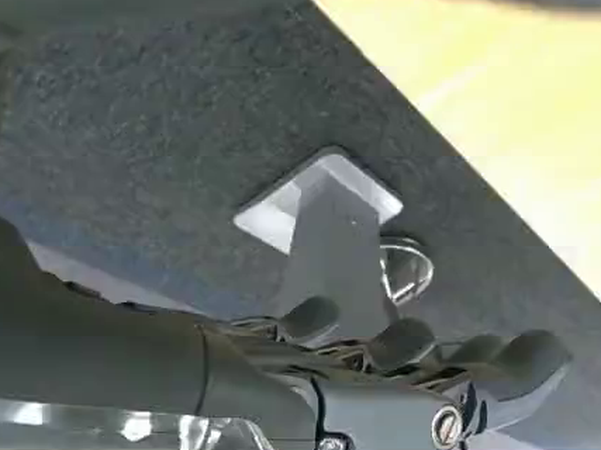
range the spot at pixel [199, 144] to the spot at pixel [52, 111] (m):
0.28
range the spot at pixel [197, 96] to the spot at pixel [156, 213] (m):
0.35
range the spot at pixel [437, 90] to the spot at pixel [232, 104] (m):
0.94
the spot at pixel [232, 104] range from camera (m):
1.24
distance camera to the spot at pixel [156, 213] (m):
1.45
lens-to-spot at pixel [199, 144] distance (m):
1.31
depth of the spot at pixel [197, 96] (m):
1.22
